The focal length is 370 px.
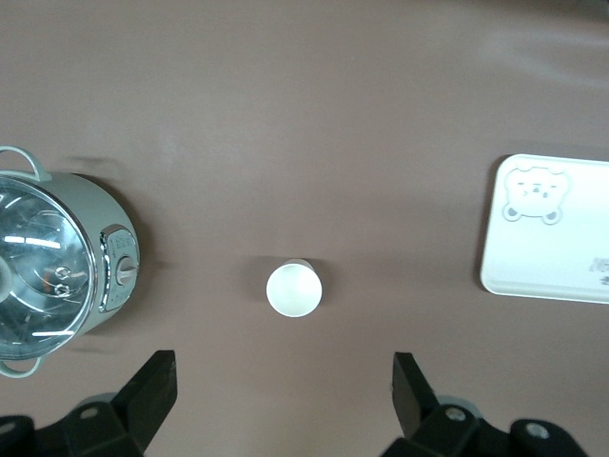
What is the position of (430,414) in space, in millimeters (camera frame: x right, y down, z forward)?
(37, 55, 111)

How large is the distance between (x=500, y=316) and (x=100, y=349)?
66.9 centimetres

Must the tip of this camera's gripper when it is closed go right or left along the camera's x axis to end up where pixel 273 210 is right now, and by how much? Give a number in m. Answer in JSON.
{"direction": "left", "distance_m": 0.043}

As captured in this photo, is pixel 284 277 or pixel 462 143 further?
pixel 462 143

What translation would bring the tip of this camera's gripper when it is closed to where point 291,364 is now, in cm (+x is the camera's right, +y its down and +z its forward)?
(-1.6, 15.8, 45.4)

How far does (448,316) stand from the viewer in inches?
23.73

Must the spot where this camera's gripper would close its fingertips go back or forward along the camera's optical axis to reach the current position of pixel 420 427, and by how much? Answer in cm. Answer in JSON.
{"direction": "back", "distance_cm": 6.0}

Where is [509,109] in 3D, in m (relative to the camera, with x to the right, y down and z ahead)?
(0.306, -0.187, 0.555)

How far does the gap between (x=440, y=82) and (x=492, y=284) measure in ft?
1.067

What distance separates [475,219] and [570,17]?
319 mm

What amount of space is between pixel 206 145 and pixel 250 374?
1.256ft

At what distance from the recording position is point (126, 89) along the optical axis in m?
0.557

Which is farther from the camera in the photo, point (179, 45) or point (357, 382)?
point (357, 382)

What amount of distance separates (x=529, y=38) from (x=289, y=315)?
536 millimetres

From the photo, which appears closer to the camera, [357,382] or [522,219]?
[522,219]

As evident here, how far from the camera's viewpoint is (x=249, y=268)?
0.595 meters

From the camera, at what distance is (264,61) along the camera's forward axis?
54.9cm

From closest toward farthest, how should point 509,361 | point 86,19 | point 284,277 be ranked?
point 284,277 < point 86,19 < point 509,361

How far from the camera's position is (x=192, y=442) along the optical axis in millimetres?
641

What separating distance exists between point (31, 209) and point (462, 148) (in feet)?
2.070

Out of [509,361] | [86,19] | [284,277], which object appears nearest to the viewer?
[284,277]

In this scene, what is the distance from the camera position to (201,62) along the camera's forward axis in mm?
550

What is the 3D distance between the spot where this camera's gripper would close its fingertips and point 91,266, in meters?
0.392

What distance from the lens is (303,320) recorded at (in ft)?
1.991

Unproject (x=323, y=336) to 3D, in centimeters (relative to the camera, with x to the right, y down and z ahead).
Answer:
(2.6, 17.2, 61.0)

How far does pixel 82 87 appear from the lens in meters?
0.557

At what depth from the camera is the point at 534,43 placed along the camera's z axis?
1.775ft
